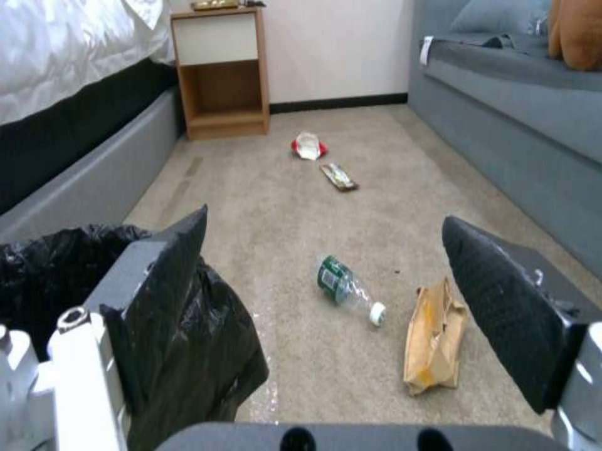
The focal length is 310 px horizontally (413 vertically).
Prompt: Compared to the bottle at (343, 287), how much farther from the lens is the point at (110, 165)?
Response: The gap is 0.29 meters.

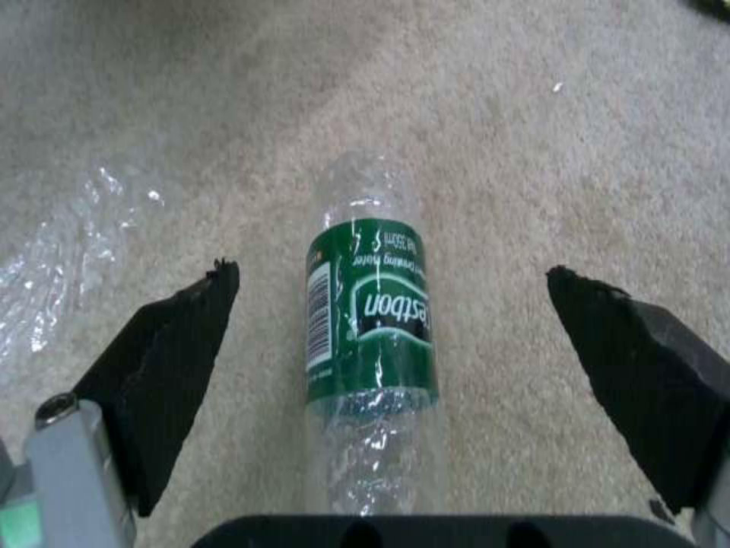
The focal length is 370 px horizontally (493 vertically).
Prompt: Compared to the green label at (372, 320), how much farther from the lens is the point at (678, 238)?
Response: The gap is 0.11 meters.

